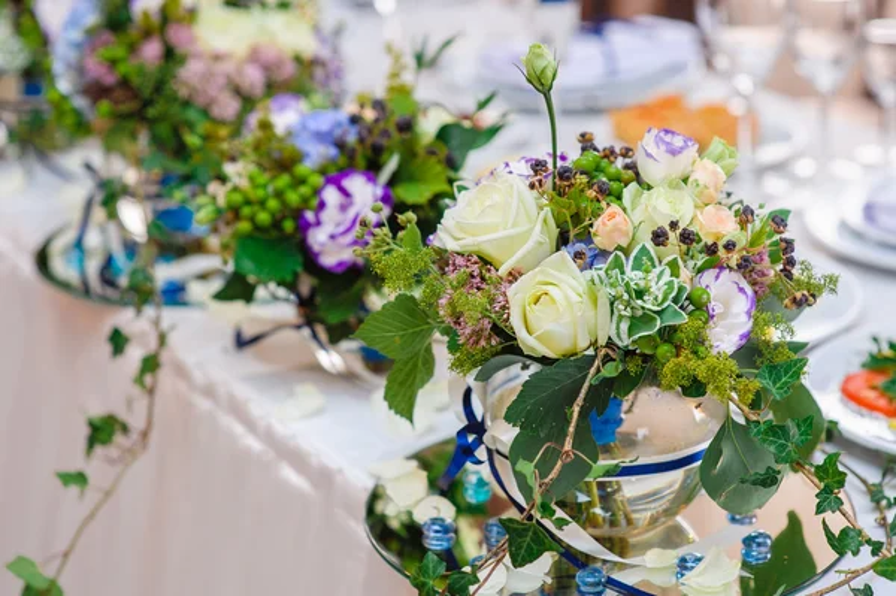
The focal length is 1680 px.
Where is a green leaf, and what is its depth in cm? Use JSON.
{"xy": [733, 468], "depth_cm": 89.1}
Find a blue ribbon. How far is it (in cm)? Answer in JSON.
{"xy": [465, 442], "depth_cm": 97.4}
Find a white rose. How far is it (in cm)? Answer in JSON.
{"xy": [501, 224], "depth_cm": 89.4}
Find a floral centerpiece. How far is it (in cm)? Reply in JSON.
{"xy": [333, 193], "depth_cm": 112.4}
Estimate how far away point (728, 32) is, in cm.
148.1
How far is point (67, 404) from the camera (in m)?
1.534
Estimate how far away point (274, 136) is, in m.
1.181
